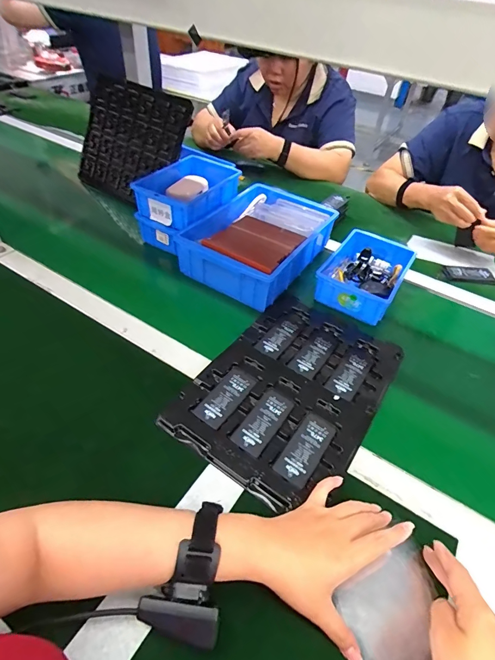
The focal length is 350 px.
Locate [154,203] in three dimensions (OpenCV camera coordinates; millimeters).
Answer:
(-174, -236, 660)

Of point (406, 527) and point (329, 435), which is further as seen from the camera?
point (329, 435)

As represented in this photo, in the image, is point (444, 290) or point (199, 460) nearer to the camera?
point (199, 460)

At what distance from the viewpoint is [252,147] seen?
3.212 ft

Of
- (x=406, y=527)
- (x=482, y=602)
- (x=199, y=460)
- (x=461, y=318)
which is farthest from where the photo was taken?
(x=461, y=318)

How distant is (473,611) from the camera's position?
0.282 m

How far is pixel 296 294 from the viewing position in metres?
0.701

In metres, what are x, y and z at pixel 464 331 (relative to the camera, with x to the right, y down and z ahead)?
(0.749, 0.007, 1.218)

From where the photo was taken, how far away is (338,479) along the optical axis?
1.319ft

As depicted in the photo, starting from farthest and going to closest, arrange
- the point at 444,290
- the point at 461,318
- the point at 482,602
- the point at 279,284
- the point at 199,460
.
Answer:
the point at 461,318, the point at 444,290, the point at 279,284, the point at 199,460, the point at 482,602

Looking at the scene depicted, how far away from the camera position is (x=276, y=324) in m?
0.605

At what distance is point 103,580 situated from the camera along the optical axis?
11.78 inches

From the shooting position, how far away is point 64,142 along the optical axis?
3.607 feet

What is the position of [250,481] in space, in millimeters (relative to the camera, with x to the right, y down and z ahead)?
(3, 176, 410)

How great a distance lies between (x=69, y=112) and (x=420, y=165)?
4.218 feet

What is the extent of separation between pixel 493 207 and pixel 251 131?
675 millimetres

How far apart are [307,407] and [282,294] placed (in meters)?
0.277

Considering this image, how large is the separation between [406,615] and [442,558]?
64mm

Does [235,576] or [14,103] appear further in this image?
[14,103]

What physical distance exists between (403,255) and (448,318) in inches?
24.85

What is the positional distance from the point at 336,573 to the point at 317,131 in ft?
3.826

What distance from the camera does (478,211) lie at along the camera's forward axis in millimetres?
745

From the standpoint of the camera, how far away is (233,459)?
1.401 feet
